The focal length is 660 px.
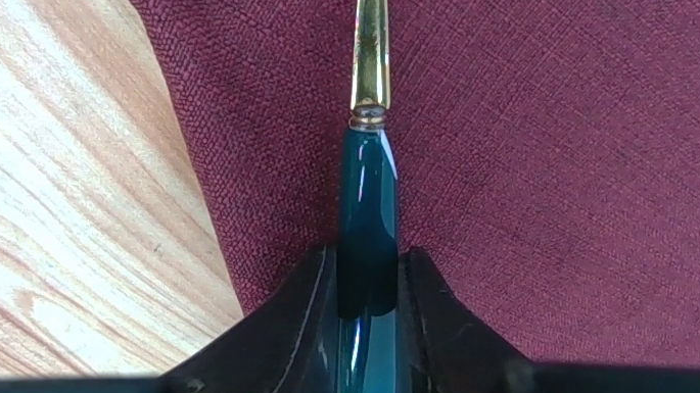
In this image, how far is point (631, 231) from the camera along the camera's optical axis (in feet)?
0.595

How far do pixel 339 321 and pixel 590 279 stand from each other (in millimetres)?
78

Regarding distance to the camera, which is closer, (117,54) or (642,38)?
(117,54)

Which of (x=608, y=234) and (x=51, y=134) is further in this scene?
(x=608, y=234)

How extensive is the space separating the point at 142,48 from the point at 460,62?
0.066m

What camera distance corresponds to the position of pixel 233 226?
143 millimetres

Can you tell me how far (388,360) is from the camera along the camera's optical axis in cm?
15.8

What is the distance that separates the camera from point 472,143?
0.504 ft

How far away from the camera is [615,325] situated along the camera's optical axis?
7.85 inches

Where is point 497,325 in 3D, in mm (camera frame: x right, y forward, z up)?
(42, 186, -36)

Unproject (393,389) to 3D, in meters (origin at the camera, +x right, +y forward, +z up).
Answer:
(0.011, 0.162, -0.047)

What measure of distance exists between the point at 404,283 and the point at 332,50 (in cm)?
4.9

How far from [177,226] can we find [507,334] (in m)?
0.099

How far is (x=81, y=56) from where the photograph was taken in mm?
125

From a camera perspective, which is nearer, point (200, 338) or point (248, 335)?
point (248, 335)

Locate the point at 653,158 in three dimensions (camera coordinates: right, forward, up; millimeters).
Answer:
(79, 170, 10)

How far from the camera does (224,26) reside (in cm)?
12.3

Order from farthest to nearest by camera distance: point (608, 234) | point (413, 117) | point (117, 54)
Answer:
1. point (608, 234)
2. point (413, 117)
3. point (117, 54)

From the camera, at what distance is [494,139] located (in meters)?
0.155

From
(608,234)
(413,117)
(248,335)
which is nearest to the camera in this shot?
(248,335)

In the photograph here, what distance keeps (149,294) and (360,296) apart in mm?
50

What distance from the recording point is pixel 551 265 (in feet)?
0.590

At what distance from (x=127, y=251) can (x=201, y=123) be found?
0.038 meters
